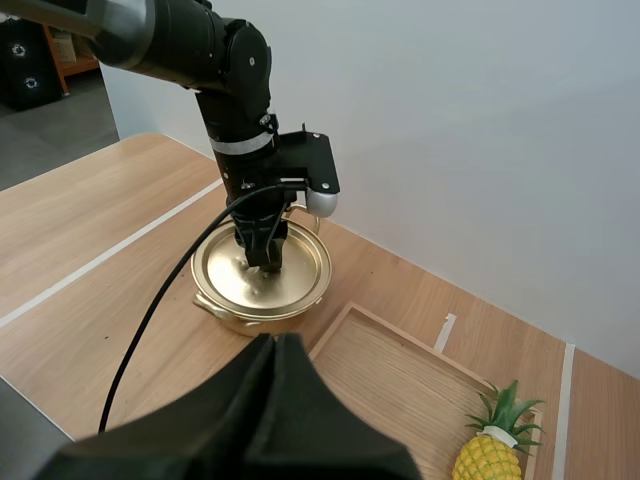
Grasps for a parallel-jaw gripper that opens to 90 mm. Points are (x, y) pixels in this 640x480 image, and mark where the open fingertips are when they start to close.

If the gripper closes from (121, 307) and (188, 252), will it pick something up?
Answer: No

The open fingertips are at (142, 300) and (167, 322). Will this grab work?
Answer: Yes

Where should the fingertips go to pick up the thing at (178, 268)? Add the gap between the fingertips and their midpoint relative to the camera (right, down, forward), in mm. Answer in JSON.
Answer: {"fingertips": [[133, 302], [167, 330]], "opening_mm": 48, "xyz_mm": [-161, 68, 362]}

